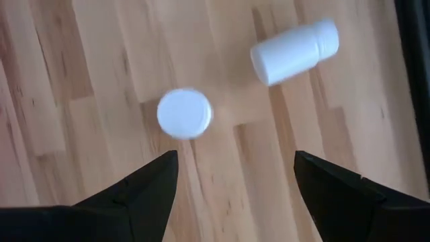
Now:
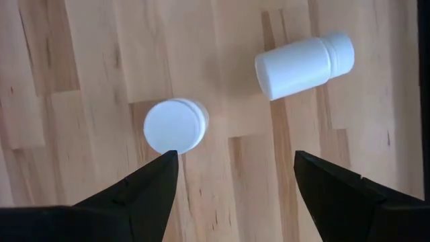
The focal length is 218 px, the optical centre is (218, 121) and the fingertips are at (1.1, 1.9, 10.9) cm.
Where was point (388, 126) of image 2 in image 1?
[380, 101]
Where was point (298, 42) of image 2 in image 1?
[287, 31]
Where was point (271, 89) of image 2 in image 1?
[267, 76]
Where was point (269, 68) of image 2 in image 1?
[263, 56]
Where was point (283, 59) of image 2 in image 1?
[275, 48]
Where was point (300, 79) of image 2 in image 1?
[292, 63]
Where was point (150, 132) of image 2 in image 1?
[163, 119]
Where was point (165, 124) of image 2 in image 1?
[176, 111]
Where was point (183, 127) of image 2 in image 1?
[192, 111]
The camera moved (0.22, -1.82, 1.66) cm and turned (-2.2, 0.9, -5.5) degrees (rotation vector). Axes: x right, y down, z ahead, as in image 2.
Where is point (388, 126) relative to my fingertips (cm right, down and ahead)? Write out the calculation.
In image 1: (380, 101)
Lens distortion: small
Corrected for the turn = (380, 101) rotated by (2.2, -0.9, 5.5) degrees = (377, 108)
Disparity in y = 108 - 126 = -18 px
Pixels from centre = 108 - 121 = -13 px
Depth = (focal length * move down - pixels from centre * move ahead) / disparity = (218 * (-1.82) - (-13) * 1.66) / (-18) = (-396.76 - (-21.58)) / (-18) = -375.18 / (-18) = 20.8 cm
Right of the camera = (x - centre x) * depth / focal length = (388 - 218) * 20.8 / 218 = 16.2 cm
Down from the camera = (y - centre y) * depth / focal length = (126 - 121) * 20.8 / 218 = 0.5 cm
From the fingertips = (right, down, depth) - fingertips = (16.2, 0.5, 20.8) - (1.1, 1.9, 10.9) = (15.1, -1.4, 9.9) cm
Would closing now pinch that exact spot? no
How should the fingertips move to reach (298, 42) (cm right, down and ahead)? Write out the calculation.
In image 1: (287, 31)
Lens distortion: small, but the point shifts too little to triangulate reliably
Depth by eye ~ 17.3 cm
Right of the camera = (x - centre x) * depth / focal length = (298 - 218) * 17.3 / 218 = 6.3 cm
Down from the camera = (y - centre y) * depth / focal length = (42 - 121) * 17.3 / 218 = -6.3 cm
From the fingertips = (right, down, depth) - fingertips = (6.3, -6.3, 17.3) - (1.1, 1.9, 10.9) = (5.2, -8.2, 6.4) cm
Would closing now pinch that exact spot? no
